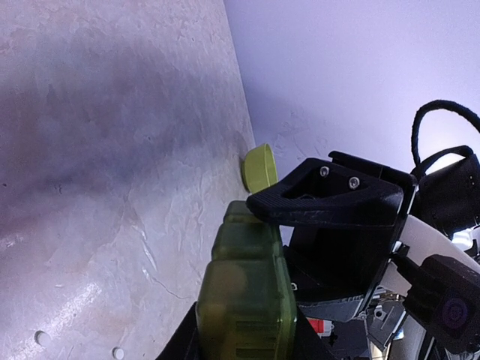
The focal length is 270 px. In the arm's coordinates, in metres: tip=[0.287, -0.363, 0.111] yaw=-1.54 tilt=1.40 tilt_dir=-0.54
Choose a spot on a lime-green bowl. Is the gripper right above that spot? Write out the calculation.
Lime-green bowl: at (259, 168)
Where the gripper would land: (74, 298)
Offset right in the image: about 0.286 m
Offset up in the image: about 0.249 m
Image right, in the arm's axes = (cos(yaw), sin(yaw)) = (cos(-1.54), sin(-1.54)) = (0.031, -1.000)
Image up, in the arm's axes = (-sin(yaw), cos(yaw)) = (1.000, 0.031)
Move = offset right * image right + offset up * image up = 0.286 * (0.031, -1.000) + 0.249 * (1.000, 0.031) = (0.258, -0.278) m
Target = tip + move = (0.287, -0.363) + (0.258, -0.278) = (0.545, -0.641) m
Distance to move = sqrt(0.258^2 + (-0.278)^2) = 0.379 m
Lined up (within 0.02 m)? 0.379 >= 0.02, so no
